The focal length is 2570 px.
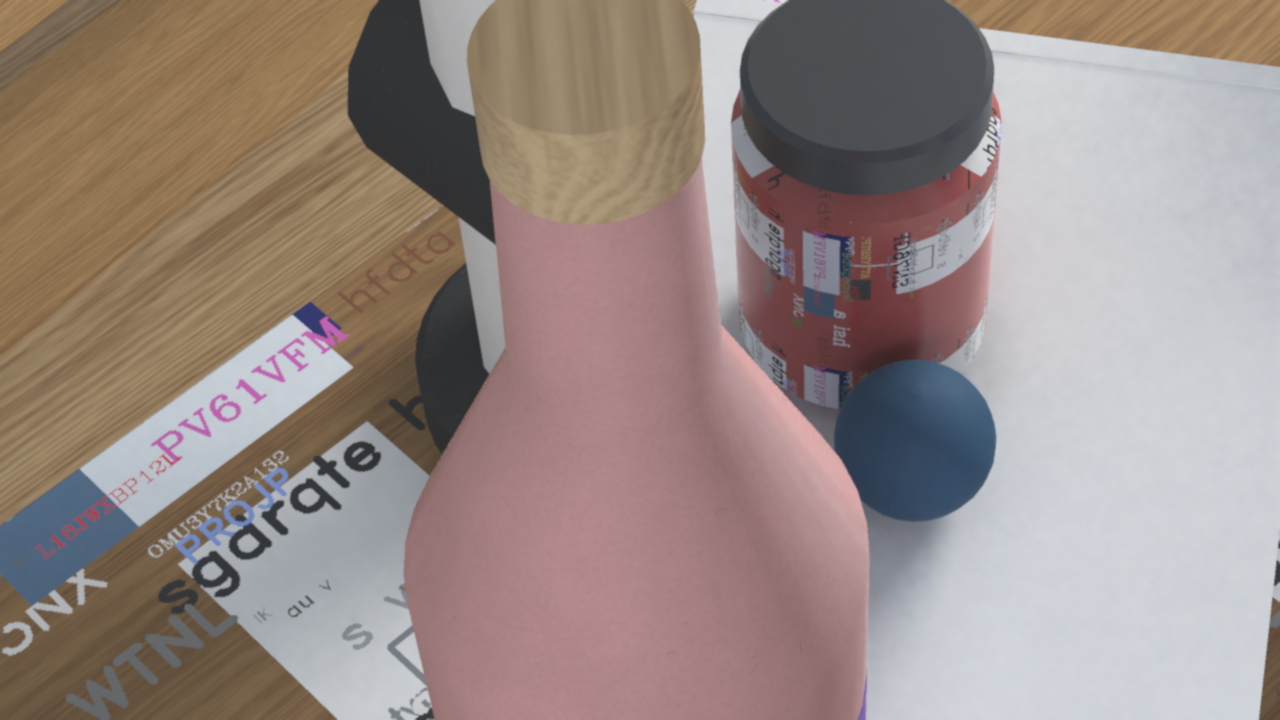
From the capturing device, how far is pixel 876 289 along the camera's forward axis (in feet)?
2.031

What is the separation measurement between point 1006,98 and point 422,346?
1.157ft

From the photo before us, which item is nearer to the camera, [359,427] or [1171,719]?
[1171,719]

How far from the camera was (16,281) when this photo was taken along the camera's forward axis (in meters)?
2.087

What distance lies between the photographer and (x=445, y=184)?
89.4 cm

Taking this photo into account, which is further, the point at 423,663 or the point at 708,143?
the point at 708,143

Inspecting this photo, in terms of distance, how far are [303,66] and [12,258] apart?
30.3cm

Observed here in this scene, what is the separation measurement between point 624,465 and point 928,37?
0.264 m

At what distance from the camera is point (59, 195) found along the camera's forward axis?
84.36 inches

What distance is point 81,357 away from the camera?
204.1 cm

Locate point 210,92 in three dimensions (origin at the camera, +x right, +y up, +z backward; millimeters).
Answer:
(-368, 229, -2206)

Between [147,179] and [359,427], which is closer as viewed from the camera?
[359,427]

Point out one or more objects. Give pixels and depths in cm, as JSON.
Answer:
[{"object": "jar", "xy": [863, 190], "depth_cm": 59.5}]

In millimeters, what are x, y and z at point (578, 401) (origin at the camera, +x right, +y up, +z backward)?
(-9, -6, -363)

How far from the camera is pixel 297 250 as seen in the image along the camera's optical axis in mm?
2097

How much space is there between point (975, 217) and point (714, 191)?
0.378 feet

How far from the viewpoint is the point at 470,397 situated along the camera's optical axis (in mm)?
1001

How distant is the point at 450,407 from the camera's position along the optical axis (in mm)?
998
